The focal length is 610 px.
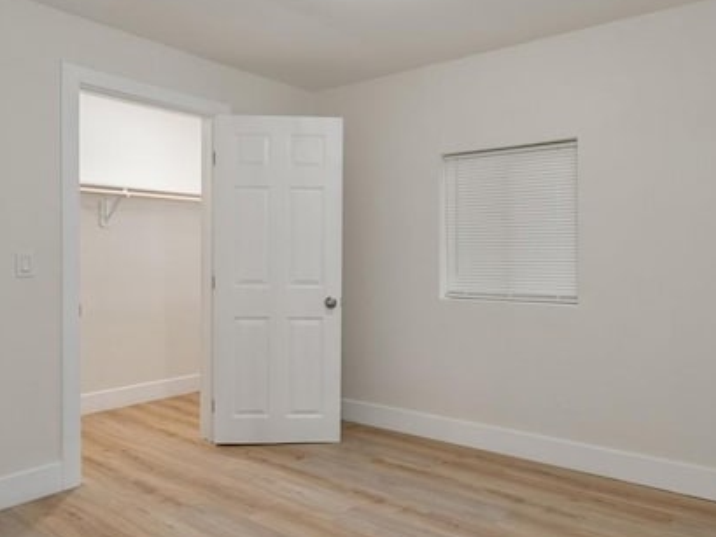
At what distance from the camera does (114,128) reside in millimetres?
5233

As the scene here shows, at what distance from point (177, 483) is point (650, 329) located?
2.63 meters

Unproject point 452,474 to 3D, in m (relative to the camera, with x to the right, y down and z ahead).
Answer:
(0.53, 1.14, 3.41)

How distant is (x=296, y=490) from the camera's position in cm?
326

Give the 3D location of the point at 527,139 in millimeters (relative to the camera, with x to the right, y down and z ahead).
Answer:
(1039, -792, 3589)

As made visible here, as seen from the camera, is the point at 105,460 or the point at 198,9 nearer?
the point at 198,9

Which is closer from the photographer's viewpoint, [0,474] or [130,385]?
[0,474]

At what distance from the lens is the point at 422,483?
10.8 feet

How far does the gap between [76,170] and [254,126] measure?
1110 millimetres

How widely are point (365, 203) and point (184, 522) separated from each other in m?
2.43

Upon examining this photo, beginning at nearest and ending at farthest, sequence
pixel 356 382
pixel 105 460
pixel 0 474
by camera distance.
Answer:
1. pixel 0 474
2. pixel 105 460
3. pixel 356 382

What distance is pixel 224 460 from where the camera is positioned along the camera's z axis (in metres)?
3.78

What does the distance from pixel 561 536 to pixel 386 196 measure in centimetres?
253

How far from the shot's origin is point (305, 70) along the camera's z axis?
169 inches

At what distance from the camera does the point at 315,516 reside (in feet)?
9.60

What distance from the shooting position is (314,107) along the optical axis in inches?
192

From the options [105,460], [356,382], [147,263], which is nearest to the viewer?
[105,460]

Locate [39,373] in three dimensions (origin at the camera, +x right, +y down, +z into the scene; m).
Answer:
(-1.61, 0.53, 3.36)

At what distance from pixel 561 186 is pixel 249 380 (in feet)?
7.69

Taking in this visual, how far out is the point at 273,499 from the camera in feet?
10.4

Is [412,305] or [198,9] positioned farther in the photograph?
[412,305]

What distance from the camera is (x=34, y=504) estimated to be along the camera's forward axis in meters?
3.26

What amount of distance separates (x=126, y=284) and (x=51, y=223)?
202cm
